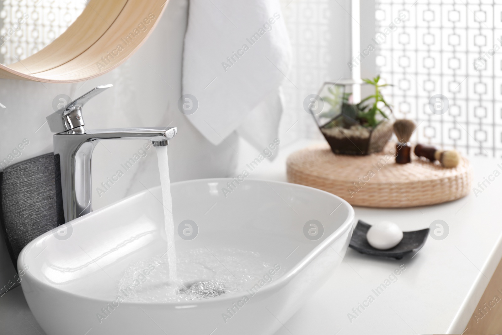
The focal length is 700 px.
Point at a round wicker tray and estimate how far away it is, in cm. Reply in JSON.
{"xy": [379, 177], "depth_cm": 141.8}
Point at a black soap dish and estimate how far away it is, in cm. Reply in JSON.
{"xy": [394, 252], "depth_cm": 116.9}
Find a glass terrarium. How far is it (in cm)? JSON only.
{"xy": [353, 118], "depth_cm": 154.6}
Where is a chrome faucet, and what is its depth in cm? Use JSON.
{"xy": [82, 148], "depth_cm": 105.1}
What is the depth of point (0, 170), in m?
1.031
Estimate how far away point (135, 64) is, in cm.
124.0
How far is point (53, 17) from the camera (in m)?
1.085
